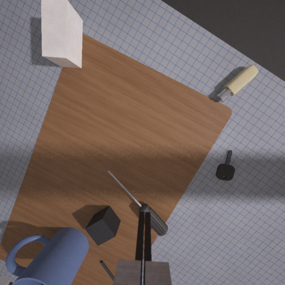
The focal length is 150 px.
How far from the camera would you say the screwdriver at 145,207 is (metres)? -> around 0.226 m
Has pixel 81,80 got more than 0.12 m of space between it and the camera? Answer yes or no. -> yes
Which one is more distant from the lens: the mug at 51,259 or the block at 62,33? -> the mug
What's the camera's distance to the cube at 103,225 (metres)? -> around 0.217 m
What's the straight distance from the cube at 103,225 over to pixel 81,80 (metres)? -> around 0.220 m
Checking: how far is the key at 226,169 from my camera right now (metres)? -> around 0.220 m
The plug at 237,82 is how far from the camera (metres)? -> around 0.190 m
